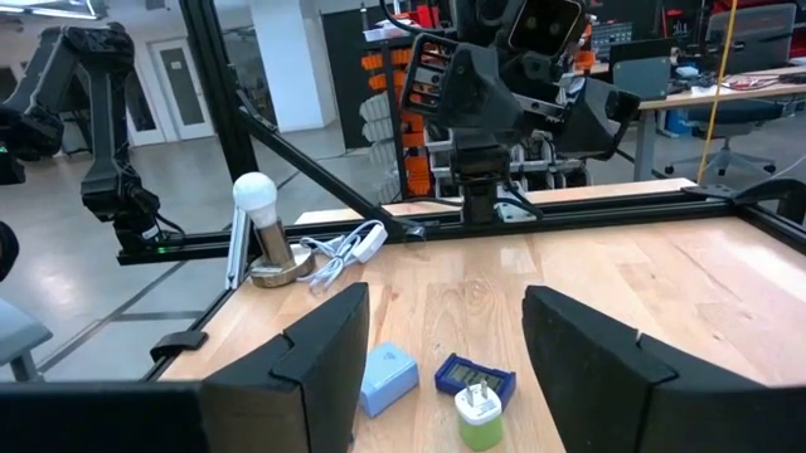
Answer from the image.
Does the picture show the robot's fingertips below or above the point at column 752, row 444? above
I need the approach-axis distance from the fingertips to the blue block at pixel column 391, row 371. 0.187 m
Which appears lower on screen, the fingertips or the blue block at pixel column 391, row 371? the blue block at pixel column 391, row 371
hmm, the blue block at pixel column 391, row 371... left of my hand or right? left
